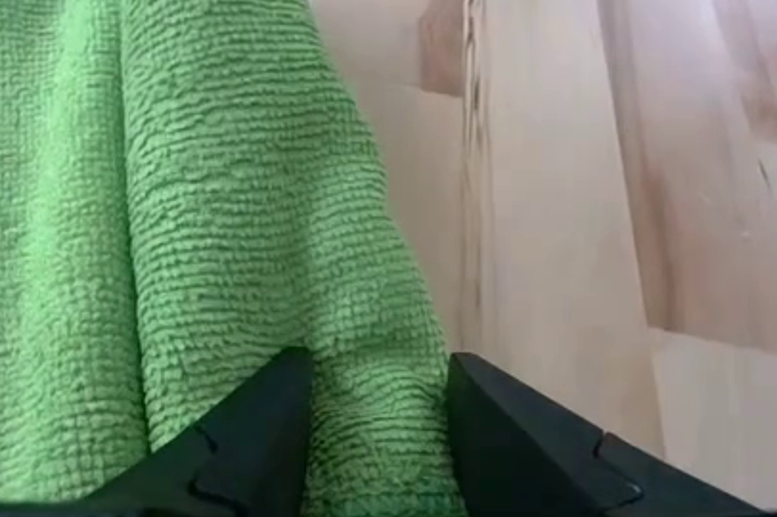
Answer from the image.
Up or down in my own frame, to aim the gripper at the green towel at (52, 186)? up
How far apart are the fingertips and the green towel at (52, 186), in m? 0.074
